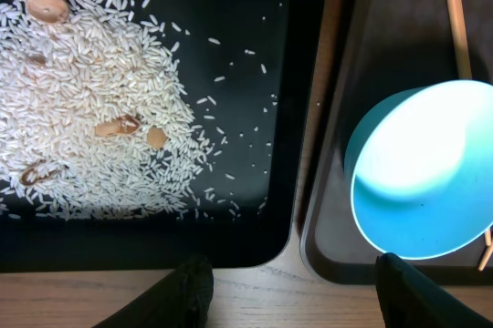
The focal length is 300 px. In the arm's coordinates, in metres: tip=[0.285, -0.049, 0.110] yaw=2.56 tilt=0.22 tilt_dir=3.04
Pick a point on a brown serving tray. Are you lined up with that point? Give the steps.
Brown serving tray: at (330, 245)
Where the gripper would land: (256, 154)
Error right in the image: about 0.059 m
Error up in the image: about -0.083 m
Image right, in the arm's axes = (cos(yaw), sin(yaw)) = (cos(2.56), sin(2.56)) = (-0.836, 0.549)
Image up, in the arm's axes = (-sin(yaw), cos(yaw)) = (-0.549, -0.836)
Move = error right * image right + error up * image up = 0.059 * (-0.836, 0.549) + (-0.083) * (-0.549, -0.836) = (-0.004, 0.102) m
Target = tip + move = (0.285, -0.049) + (-0.004, 0.102) = (0.281, 0.053) m
Distance to move = sqrt((-0.004)^2 + 0.102^2) = 0.102 m
Lined up (within 0.02 m)? 0.102 >= 0.02, so no
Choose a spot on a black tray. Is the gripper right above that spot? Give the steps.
Black tray: at (244, 246)
Where the gripper would land: (256, 154)
Error right in the image: about -0.012 m
Error up in the image: about -0.058 m
Image right, in the arm's axes = (cos(yaw), sin(yaw)) = (cos(2.56), sin(2.56)) = (-0.836, 0.549)
Image up, in the arm's axes = (-sin(yaw), cos(yaw)) = (-0.549, -0.836)
Move = error right * image right + error up * image up = -0.012 * (-0.836, 0.549) + (-0.058) * (-0.549, -0.836) = (0.042, 0.042) m
Target = tip + move = (0.285, -0.049) + (0.042, 0.042) = (0.327, -0.007) m
Distance to move = sqrt(0.042^2 + 0.042^2) = 0.059 m
Lined up (within 0.02 m)? 0.059 >= 0.02, so no
